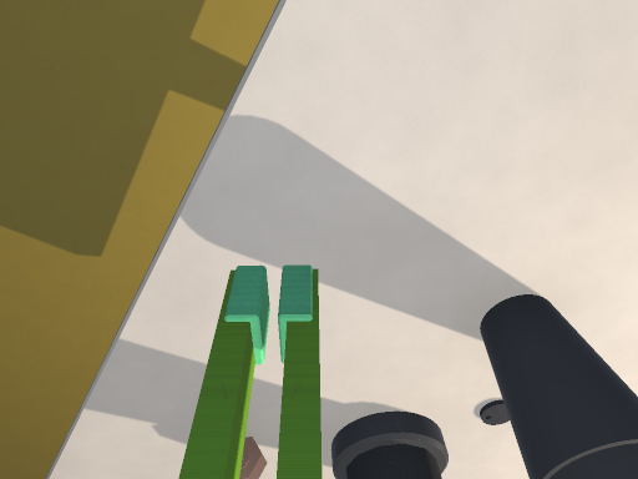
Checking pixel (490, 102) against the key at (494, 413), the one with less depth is pixel (490, 102).
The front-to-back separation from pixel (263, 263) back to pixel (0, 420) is 48.2 inches.
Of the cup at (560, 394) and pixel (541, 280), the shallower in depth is the cup at (560, 394).
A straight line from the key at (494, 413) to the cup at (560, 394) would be 5.4 inches long.
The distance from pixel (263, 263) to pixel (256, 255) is 0.3 inches.
